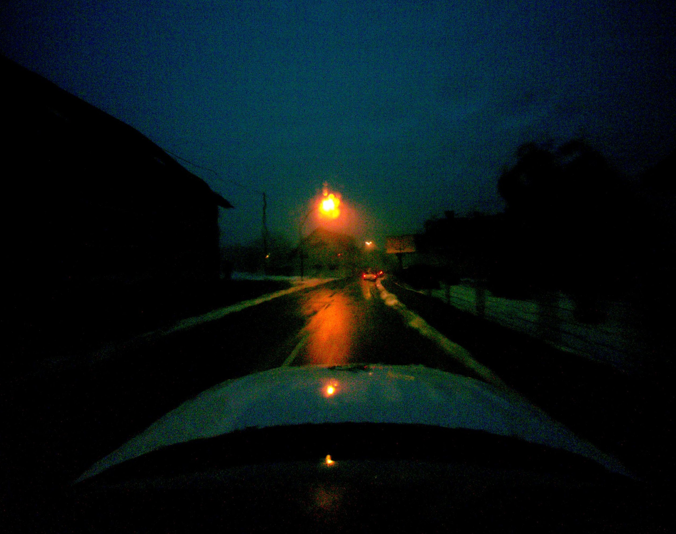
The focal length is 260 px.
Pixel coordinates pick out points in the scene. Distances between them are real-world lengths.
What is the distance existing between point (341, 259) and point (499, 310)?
4433cm

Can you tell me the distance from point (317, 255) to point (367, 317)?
44.9 m

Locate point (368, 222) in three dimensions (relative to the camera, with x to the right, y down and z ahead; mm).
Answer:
(3002, -4326, 25205)

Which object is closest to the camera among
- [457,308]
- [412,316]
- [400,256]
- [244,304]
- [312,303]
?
[412,316]

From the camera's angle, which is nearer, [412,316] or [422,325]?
[422,325]

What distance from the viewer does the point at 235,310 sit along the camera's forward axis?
30.9 ft

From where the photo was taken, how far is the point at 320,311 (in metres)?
9.13

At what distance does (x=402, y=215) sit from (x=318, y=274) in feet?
99.3

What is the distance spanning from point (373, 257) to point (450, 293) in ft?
53.0

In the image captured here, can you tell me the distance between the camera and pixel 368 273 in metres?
36.2

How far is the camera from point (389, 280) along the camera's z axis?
2517cm

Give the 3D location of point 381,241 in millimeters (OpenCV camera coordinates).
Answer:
(4298, -2504, 25312)

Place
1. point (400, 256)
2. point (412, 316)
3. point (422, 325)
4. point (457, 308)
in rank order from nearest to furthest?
1. point (422, 325)
2. point (412, 316)
3. point (457, 308)
4. point (400, 256)

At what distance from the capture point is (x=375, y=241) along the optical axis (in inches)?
1000

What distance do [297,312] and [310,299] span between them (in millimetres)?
3865

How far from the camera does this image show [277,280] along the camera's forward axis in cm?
2600

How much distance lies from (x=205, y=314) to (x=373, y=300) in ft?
22.5

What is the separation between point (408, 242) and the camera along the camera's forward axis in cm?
2464

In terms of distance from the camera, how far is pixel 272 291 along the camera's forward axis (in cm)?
1607

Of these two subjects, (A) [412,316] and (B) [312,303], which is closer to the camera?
(A) [412,316]

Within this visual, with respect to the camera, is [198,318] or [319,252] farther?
[319,252]

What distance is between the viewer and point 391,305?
1054cm

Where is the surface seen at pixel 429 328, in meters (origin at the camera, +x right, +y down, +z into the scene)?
(2.15, 1.43, 6.01)
